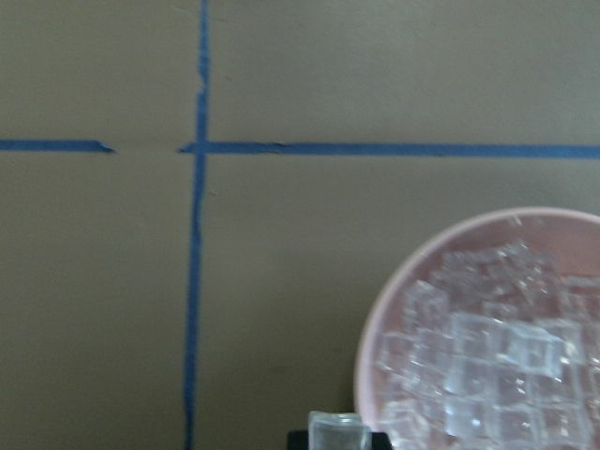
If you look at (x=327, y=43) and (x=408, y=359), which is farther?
(x=327, y=43)

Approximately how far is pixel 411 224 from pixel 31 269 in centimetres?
31.2

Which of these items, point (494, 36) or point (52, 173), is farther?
point (52, 173)

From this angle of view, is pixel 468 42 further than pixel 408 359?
Yes

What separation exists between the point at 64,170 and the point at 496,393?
14.30 inches

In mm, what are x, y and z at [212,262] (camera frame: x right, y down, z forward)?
(-71, 31, 346)

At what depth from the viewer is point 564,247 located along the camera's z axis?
0.269 meters

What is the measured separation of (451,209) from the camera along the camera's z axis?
1.093 feet

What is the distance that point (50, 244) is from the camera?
0.359 meters

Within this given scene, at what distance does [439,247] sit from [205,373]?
0.684ft

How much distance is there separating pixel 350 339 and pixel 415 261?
0.120 m

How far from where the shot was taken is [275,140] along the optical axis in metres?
0.350

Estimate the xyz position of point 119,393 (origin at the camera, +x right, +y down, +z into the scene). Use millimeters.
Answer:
(-144, 135, 344)

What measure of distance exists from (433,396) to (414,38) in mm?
266

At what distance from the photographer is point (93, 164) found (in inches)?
14.22

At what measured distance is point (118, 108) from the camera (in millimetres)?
363

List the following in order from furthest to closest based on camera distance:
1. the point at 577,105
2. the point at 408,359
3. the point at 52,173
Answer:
the point at 52,173 → the point at 577,105 → the point at 408,359

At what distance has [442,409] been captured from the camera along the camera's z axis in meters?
0.267

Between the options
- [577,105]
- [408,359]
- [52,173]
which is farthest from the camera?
[52,173]

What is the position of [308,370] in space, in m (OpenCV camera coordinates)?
(0.006, 0.113, 0.333)

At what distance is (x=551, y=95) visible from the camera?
33.4 centimetres

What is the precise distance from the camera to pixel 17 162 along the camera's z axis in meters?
0.368

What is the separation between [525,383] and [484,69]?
231mm
